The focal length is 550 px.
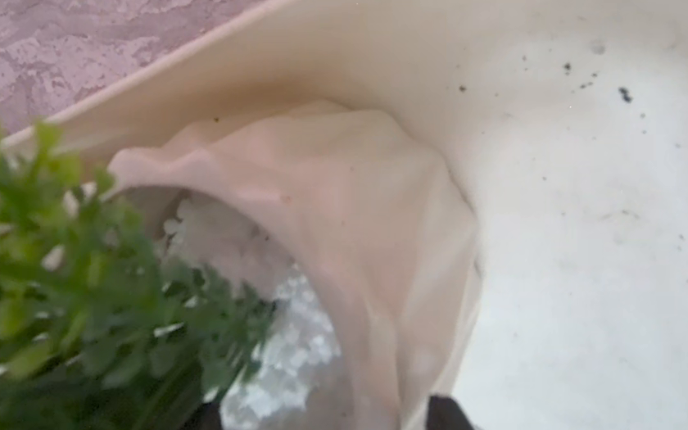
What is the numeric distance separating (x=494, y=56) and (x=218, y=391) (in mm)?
106

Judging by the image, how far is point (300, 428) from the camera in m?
0.12

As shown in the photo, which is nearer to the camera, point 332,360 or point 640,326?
point 332,360

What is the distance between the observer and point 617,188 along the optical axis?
149 mm

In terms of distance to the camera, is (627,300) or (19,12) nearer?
(627,300)

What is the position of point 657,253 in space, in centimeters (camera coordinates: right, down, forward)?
(8.0, 0.8, 14.9)

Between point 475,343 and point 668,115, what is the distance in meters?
0.08

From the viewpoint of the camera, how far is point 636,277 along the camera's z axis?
0.499 feet

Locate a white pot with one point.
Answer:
(346, 215)

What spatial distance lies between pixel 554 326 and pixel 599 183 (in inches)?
1.54

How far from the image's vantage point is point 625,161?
0.482 feet

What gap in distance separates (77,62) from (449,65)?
147 millimetres

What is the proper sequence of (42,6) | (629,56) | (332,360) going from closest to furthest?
(332,360)
(629,56)
(42,6)

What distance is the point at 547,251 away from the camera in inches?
6.24

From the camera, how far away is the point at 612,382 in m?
0.16

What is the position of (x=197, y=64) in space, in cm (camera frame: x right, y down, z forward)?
(-2.9, -2.8, 10.4)

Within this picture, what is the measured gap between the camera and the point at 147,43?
0.638ft

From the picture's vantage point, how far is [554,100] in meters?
0.15
